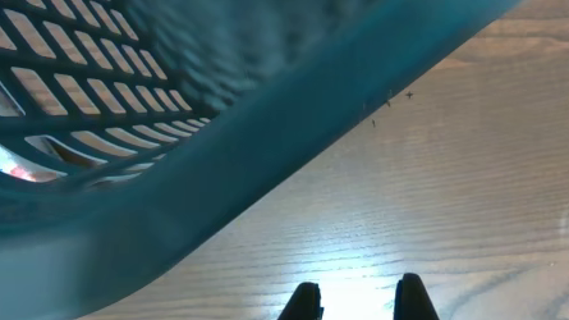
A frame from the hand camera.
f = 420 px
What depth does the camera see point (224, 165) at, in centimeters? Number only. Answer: 7.5
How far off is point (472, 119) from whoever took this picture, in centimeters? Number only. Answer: 34.0
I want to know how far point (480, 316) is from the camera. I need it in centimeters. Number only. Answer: 34.5
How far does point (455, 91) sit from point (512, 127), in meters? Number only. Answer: 0.058
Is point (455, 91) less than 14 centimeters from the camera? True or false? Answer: False.
